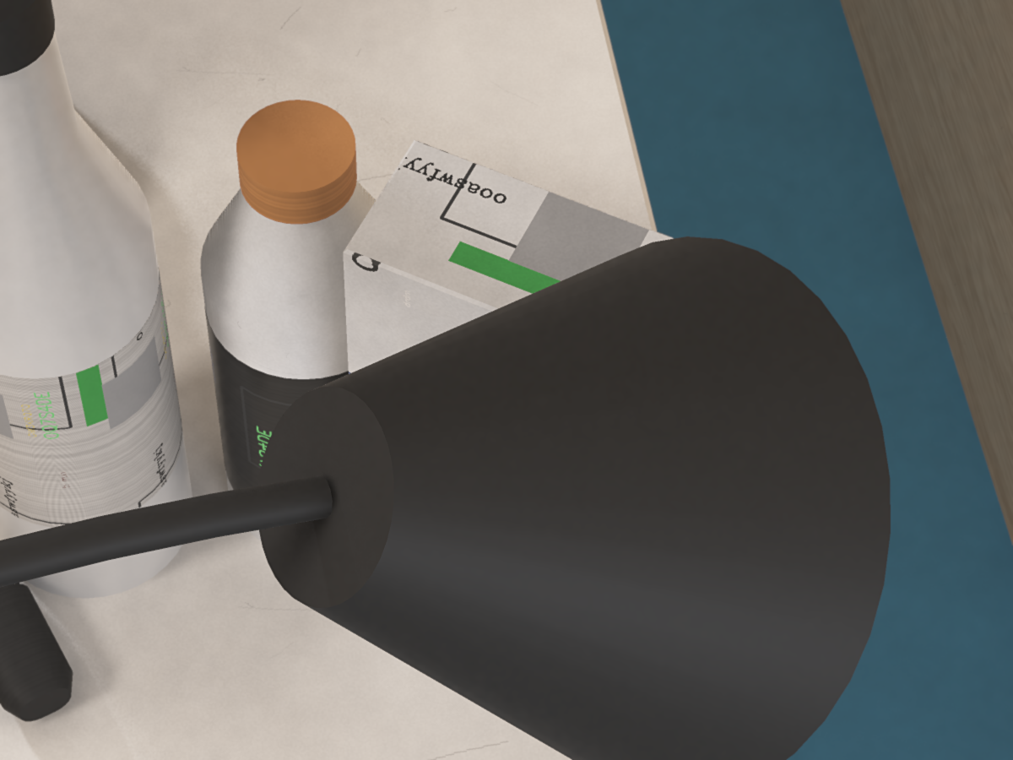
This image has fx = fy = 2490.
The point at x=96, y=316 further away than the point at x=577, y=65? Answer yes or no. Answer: no
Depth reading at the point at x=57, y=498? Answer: 68.5 centimeters
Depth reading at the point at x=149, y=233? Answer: 63.4 centimeters
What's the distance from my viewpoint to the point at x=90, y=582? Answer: 72.4 centimeters
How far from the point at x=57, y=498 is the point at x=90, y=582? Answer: 4.7 centimeters
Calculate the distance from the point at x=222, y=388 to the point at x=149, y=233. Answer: 7.0 centimeters
